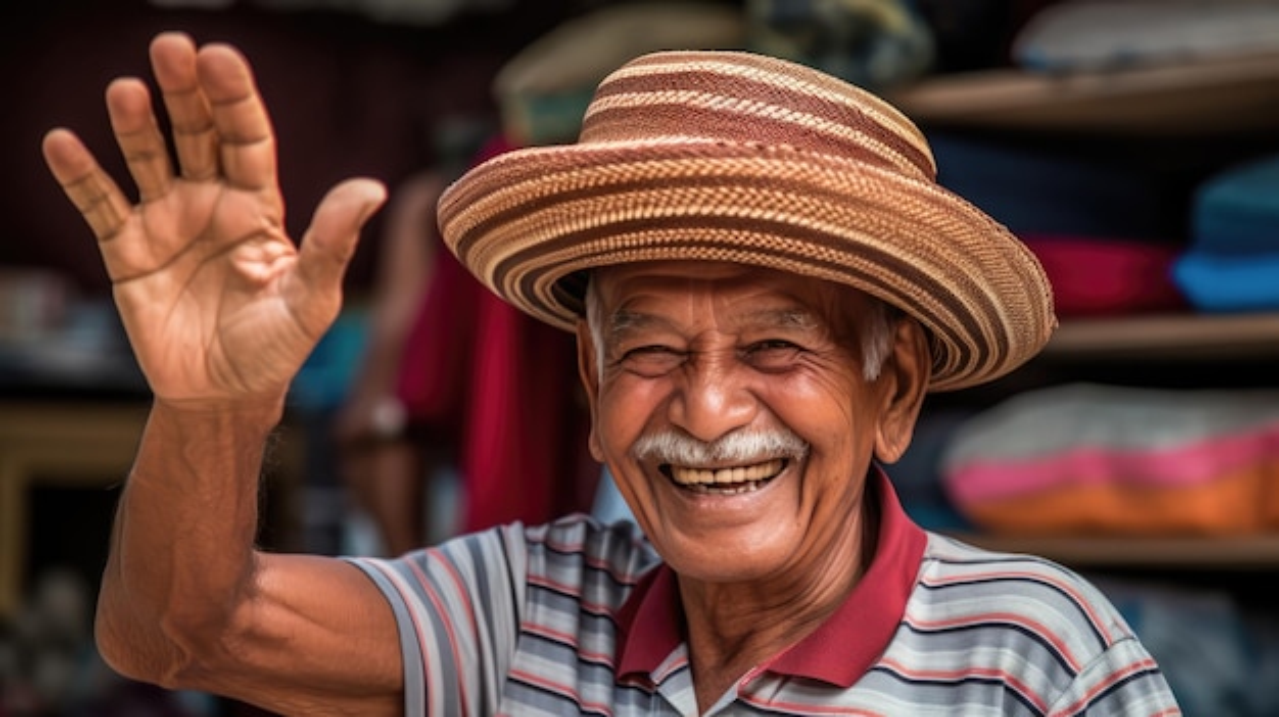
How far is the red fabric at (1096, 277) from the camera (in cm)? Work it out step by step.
Edges: (1033, 252), (1175, 252)
Real size ≈ 23.1 cm
Apparent size = 1175 − 1033 = 142 px
Focal length ≈ 1810 px
Distance = focal length × real size / apparent size = 1810 × 23.1 / 142 = 294.4 cm
